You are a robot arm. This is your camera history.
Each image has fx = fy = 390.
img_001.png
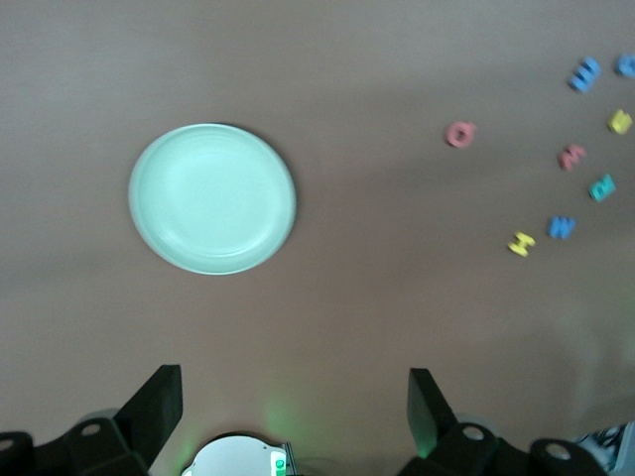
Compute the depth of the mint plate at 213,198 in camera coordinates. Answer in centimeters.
50.6 centimetres
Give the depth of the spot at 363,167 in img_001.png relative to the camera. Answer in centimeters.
52.6 centimetres
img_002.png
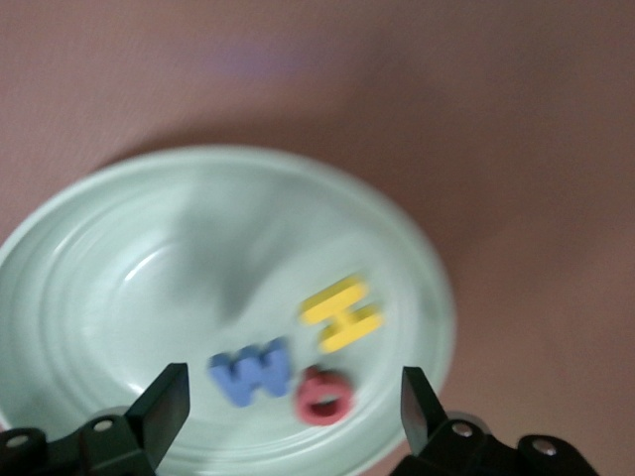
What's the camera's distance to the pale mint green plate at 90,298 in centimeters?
17.0 centimetres
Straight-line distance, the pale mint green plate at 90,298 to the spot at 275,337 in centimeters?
8.6 centimetres
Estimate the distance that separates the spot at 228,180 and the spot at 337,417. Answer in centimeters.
14.2 centimetres
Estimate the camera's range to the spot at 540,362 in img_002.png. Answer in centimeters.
23.5 centimetres
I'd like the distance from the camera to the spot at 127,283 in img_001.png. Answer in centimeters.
53.4 centimetres
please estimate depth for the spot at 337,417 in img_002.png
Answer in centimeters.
21.2 centimetres
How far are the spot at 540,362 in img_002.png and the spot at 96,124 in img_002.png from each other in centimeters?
26.6 centimetres
